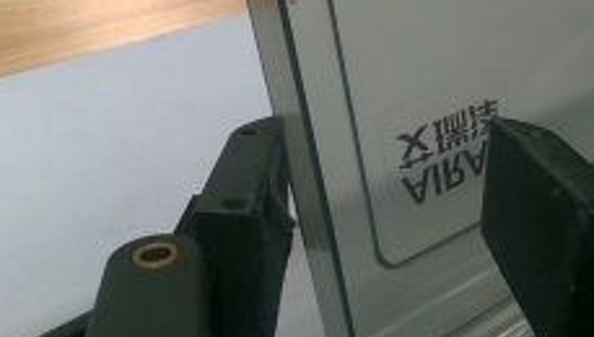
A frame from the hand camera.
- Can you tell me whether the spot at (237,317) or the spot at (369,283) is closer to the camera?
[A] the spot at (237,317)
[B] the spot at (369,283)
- [A]
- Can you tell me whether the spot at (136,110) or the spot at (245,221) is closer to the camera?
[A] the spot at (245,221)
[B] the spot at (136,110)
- [A]
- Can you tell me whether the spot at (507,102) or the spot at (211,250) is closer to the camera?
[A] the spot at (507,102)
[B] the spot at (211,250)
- [B]
